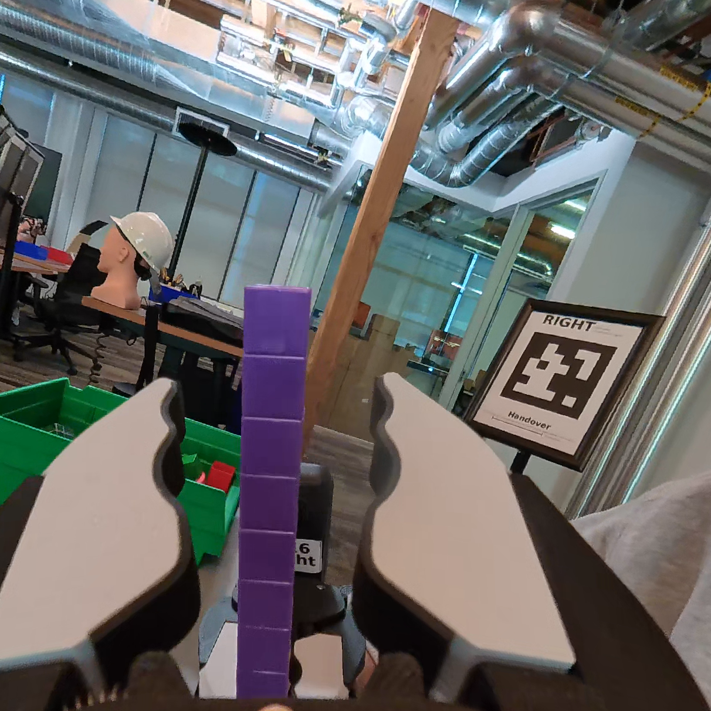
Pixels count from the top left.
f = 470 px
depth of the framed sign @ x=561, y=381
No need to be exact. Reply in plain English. Its depth is about 1.0 m.
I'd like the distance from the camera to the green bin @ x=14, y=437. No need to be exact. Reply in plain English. The camera is 0.4 m from the green bin @ x=14, y=437.
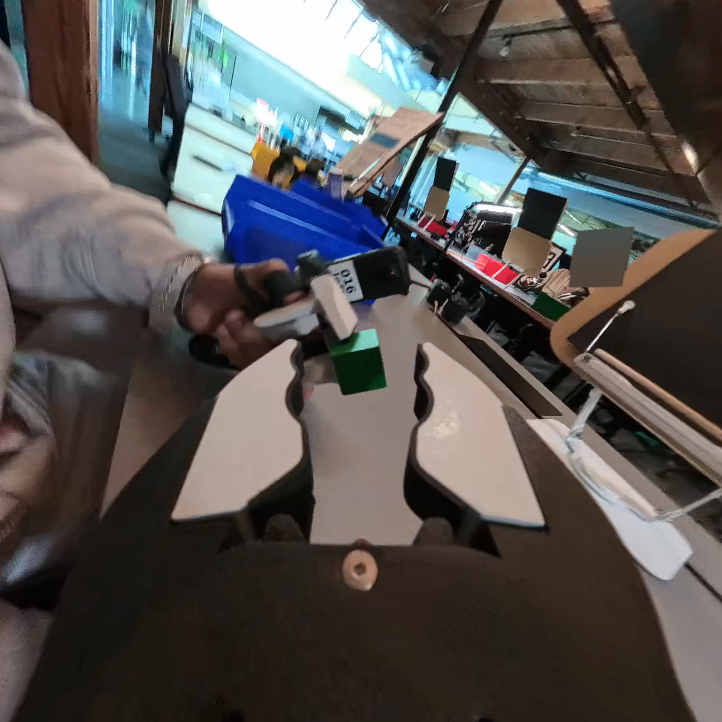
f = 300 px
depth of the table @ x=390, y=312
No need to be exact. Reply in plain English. Its depth is about 0.6 m.
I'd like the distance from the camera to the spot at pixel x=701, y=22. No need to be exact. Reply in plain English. The camera is 2.1 m from the spot at pixel x=701, y=22.
